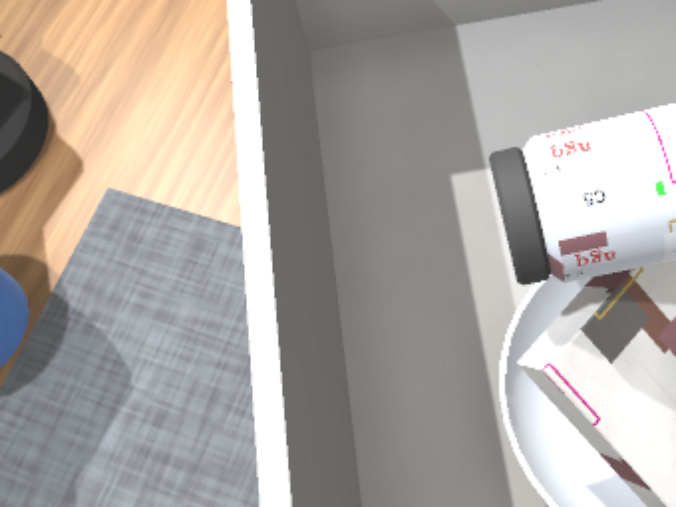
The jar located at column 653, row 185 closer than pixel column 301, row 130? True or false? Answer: True
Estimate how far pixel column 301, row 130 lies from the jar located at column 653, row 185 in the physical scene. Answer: 194 millimeters
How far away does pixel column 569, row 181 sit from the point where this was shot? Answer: 365 millimeters
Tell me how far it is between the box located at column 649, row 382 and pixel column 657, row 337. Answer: 21 millimeters
